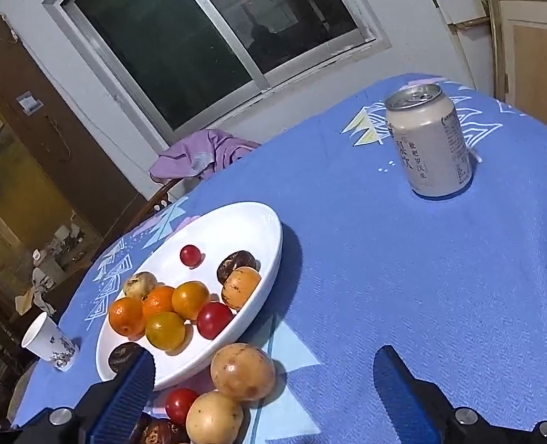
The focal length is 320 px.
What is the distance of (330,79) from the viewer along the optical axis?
1.271 metres

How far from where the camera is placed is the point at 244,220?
1.238 feet

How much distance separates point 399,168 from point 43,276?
5.071 ft

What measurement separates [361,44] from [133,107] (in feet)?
3.607

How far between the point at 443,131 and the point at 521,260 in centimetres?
11.5

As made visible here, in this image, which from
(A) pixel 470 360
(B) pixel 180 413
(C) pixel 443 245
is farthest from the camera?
(C) pixel 443 245

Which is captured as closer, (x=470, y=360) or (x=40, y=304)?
(x=470, y=360)

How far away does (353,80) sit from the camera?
4.134ft

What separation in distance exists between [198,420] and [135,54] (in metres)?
1.653

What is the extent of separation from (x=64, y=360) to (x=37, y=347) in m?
0.051

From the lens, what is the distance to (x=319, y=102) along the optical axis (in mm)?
1326

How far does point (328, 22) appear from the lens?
1246 millimetres

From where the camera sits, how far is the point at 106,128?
1.393 metres

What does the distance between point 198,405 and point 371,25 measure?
1481 millimetres

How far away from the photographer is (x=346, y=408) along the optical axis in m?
0.166

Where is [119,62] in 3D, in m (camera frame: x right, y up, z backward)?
(-0.748, 0.825, -1.347)

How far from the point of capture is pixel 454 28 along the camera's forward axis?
3.403 feet

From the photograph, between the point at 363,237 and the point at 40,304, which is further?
the point at 40,304

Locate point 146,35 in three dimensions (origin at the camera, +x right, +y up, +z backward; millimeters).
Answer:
(-600, 929, -1302)

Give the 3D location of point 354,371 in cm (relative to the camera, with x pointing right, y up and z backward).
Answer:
(5.2, -9.3, -18.4)

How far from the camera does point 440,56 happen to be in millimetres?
1141

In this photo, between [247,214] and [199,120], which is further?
[199,120]

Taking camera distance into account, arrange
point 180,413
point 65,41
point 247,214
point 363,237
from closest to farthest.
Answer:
point 180,413 < point 363,237 < point 247,214 < point 65,41
